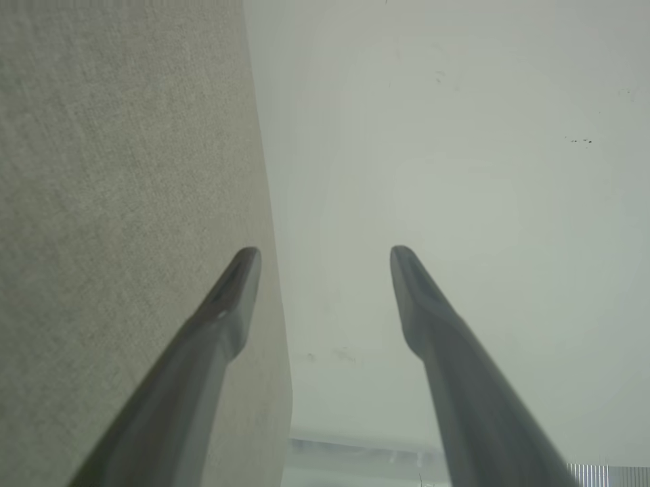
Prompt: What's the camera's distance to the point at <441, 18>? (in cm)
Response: 46.3 centimeters.

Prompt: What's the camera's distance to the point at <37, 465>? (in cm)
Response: 13.3 centimeters.

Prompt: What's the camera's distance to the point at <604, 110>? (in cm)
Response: 49.5 centimeters.

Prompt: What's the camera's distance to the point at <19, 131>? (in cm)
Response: 11.3 centimeters.

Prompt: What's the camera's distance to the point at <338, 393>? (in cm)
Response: 102.7 centimeters.

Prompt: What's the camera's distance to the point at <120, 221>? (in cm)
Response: 16.1 centimeters.

